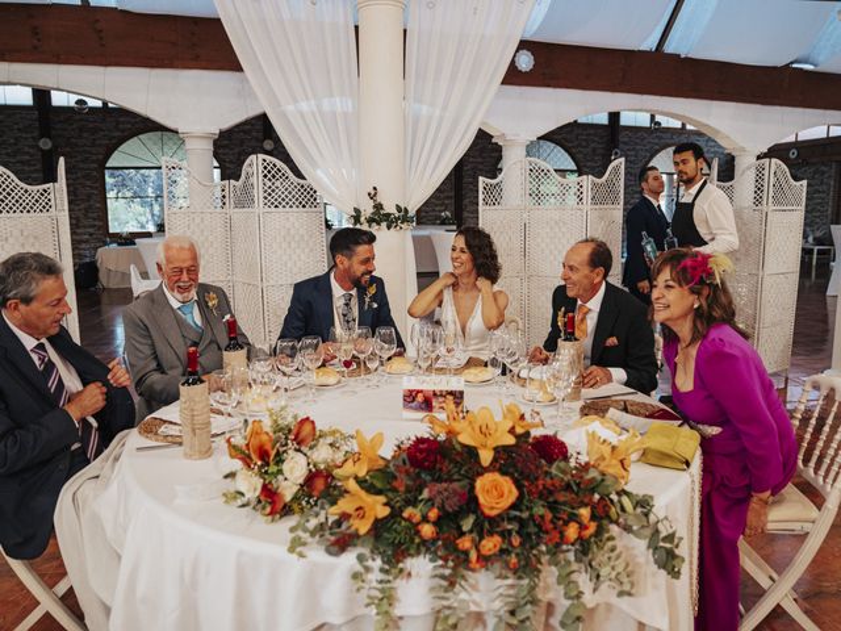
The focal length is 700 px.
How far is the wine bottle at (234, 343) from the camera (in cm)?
217.0
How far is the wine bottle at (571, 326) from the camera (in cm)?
236.9
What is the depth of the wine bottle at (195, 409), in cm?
188.7
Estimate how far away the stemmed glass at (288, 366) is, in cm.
250.4
